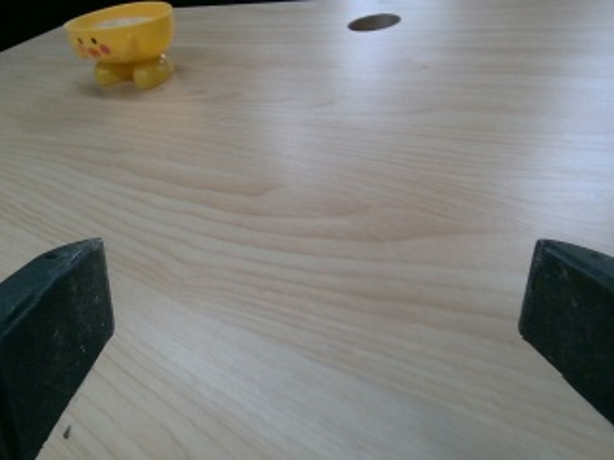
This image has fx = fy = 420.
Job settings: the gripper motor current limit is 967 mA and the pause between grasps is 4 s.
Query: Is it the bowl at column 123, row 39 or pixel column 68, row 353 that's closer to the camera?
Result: pixel column 68, row 353
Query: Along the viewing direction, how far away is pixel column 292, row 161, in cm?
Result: 23.8 centimetres
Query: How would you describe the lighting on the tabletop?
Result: The tabletop is lit by soft, pale light that leaves whitish reflections on its surface.
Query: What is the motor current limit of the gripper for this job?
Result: 967 mA
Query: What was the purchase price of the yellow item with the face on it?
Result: The photo cannot show that.
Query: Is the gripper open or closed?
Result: It is open.
